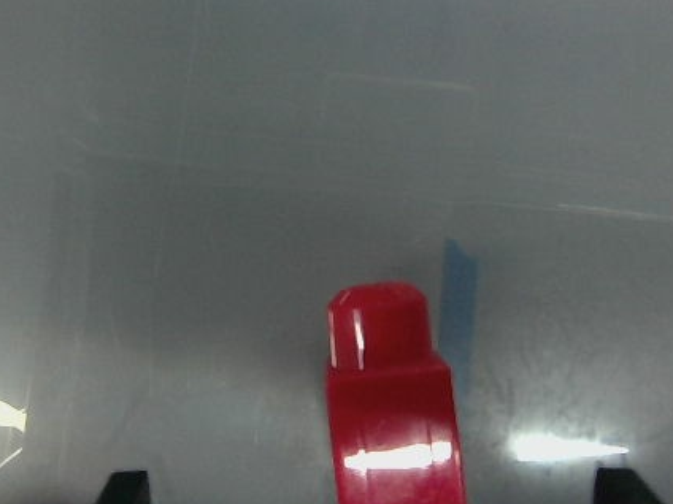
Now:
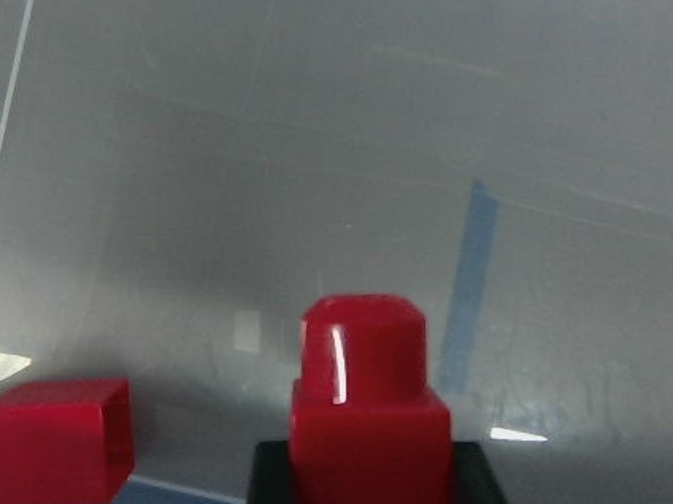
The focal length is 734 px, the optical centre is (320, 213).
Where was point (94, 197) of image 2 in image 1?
[13, 306]
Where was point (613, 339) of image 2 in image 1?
[628, 403]
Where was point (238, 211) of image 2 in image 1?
[181, 304]
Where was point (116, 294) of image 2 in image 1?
[51, 415]
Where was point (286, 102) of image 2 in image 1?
[222, 172]
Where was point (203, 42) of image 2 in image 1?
[120, 114]
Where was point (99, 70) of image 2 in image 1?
[3, 160]
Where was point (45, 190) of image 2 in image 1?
out of view
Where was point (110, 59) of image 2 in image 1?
[14, 146]
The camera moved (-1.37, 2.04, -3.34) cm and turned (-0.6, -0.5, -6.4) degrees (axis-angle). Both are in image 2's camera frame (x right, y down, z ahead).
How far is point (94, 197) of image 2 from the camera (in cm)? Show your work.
In image 1: (13, 306)
Lens distortion: small
Corrected for the turn = (13, 306) rotated by (0.6, 0.5, 6.4) degrees = (13, 264)
Shift in x = 13 - 94 = -81 px
Pixels from centre = 13 - 320 = -307 px
Depth = (focal length · move right - pixels from centre · move ahead) / shift = (734 · (-1.37) - (-307) · (-3.34)) / (-81) = (-1005.58 - 1025.38) / (-81) = -2030.96 / (-81) = 25.1 cm
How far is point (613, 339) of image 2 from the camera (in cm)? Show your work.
In image 1: (628, 403)
Lens distortion: small
Corrected for the turn = (628, 403) rotated by (0.6, 0.5, 6.4) degrees = (612, 429)
Shift in y = 429 - 339 = 90 px
Pixels from centre = 429 - 213 = 216 px
Depth = (focal length · move down - pixels from centre · move ahead) / shift = (734 · 2.04 - 216 · (-3.34)) / 90 = (1497.36 - (-721.44)) / 90 = 2218.8 / 90 = 24.7 cm
